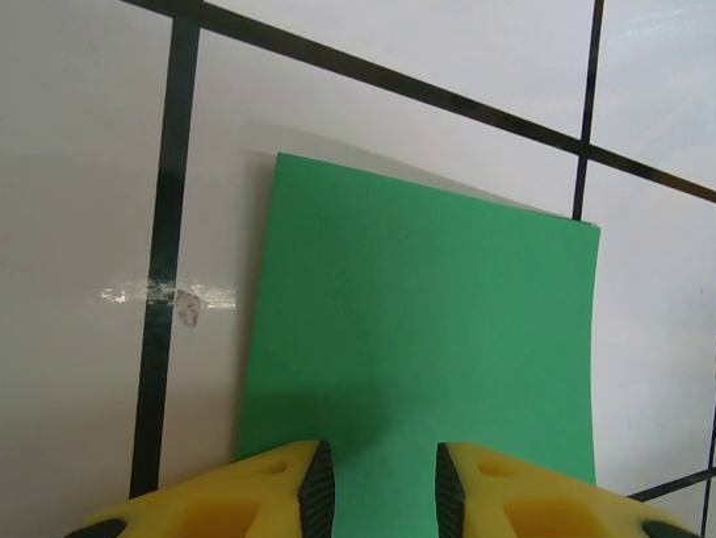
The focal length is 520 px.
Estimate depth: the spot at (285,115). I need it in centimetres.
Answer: 8.7
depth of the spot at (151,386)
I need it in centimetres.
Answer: 7.8
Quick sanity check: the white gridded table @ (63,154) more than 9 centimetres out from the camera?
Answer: no
